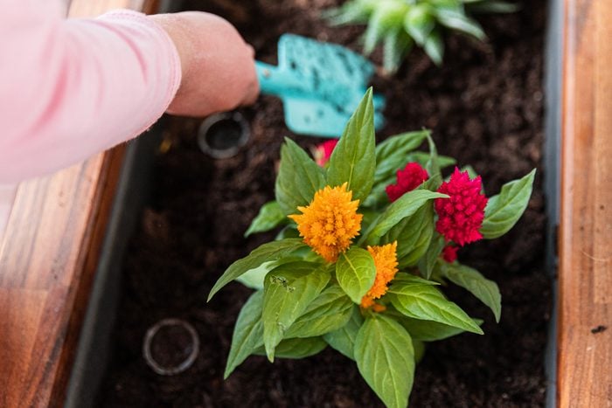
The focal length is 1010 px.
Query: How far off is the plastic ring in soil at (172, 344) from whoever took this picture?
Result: 85.8 centimetres
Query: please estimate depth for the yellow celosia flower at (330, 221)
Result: 65.1 centimetres
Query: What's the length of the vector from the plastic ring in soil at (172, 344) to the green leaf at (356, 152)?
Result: 27.5 centimetres
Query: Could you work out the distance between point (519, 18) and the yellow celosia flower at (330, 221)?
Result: 40.9 centimetres
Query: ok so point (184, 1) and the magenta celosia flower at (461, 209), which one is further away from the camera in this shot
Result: point (184, 1)
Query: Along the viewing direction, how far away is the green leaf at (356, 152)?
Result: 68.4 centimetres
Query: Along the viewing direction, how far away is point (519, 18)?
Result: 96.2 centimetres
